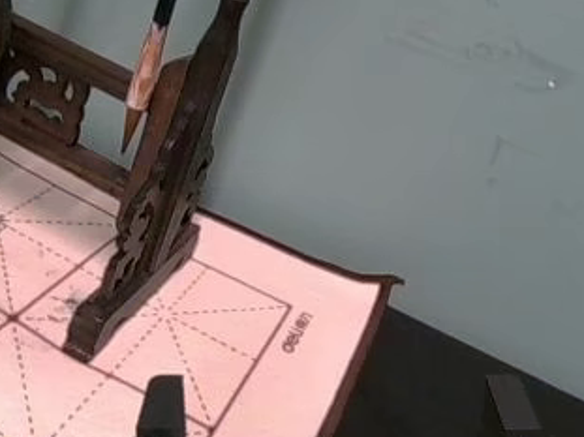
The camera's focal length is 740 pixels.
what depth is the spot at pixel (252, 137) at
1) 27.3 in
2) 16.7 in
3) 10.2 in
2
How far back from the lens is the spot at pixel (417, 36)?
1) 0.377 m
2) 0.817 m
1
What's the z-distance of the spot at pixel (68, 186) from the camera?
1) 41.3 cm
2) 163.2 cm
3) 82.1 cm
1
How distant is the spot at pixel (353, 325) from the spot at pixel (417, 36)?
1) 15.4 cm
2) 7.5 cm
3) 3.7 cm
1
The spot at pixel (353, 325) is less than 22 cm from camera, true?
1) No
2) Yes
1
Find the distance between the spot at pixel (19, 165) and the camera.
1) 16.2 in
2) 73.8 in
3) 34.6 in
1
